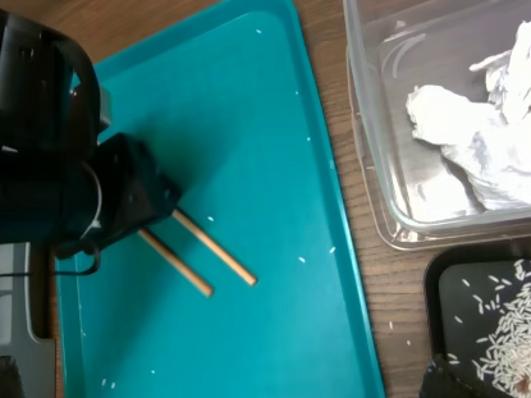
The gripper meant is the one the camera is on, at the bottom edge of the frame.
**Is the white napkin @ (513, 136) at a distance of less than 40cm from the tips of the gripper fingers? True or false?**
True.

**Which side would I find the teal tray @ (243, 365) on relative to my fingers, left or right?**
Right.

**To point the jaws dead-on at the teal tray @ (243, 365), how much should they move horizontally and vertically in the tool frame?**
Right by 0.8in, then down by 7.1in.

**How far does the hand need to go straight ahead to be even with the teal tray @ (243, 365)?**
Roughly 7.9in.

